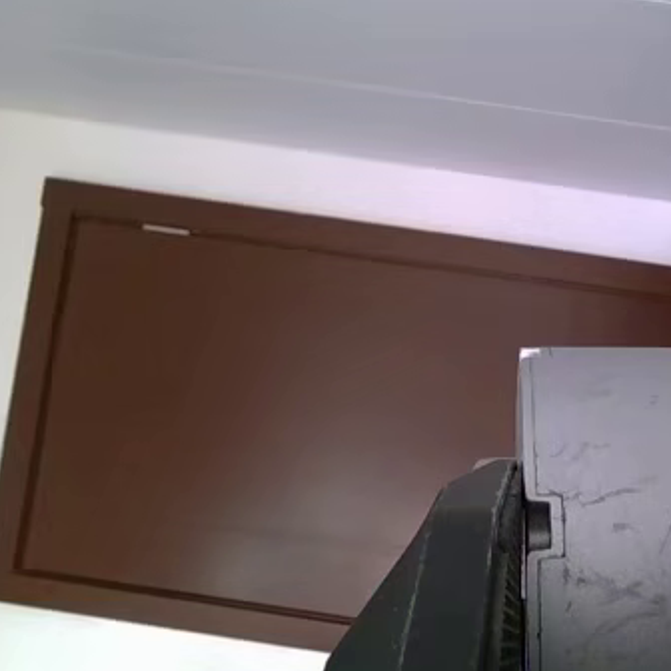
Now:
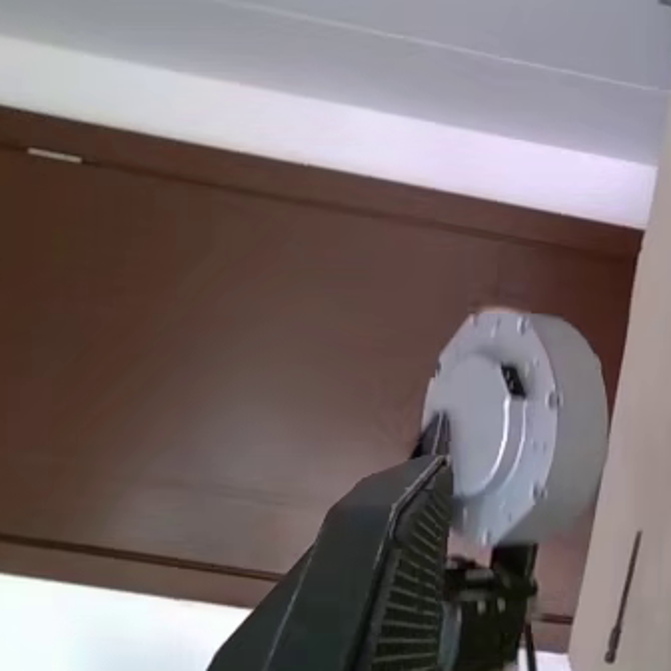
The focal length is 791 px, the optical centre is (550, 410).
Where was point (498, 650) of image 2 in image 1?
moved
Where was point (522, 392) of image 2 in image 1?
moved
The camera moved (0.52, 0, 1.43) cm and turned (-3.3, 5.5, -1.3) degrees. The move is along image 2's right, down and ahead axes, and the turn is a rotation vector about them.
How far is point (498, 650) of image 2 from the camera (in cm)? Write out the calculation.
In image 1: it moved, so can't triangulate
Depth by eye ≈ 33.6 cm
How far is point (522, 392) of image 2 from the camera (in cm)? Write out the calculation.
In image 1: it moved, so can't triangulate
Depth by eye ≈ 26.4 cm
